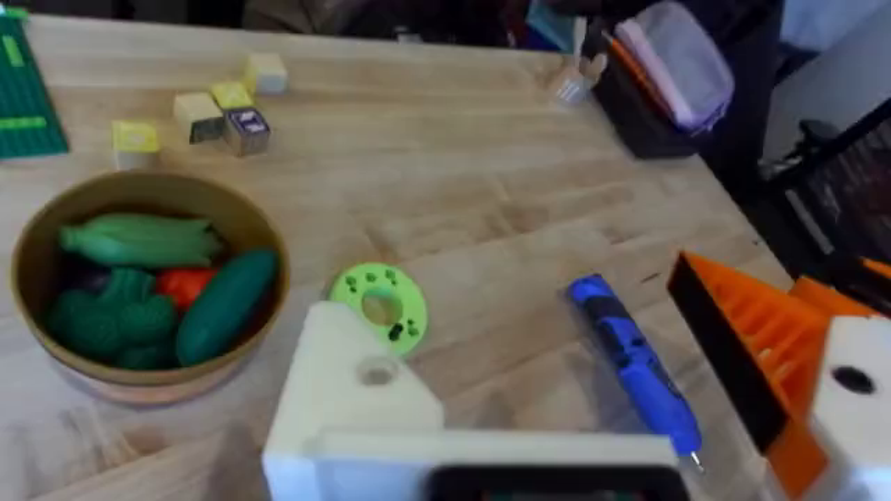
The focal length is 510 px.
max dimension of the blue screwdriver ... 23.5cm.
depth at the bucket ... 27.3cm.
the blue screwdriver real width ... 4.5cm.
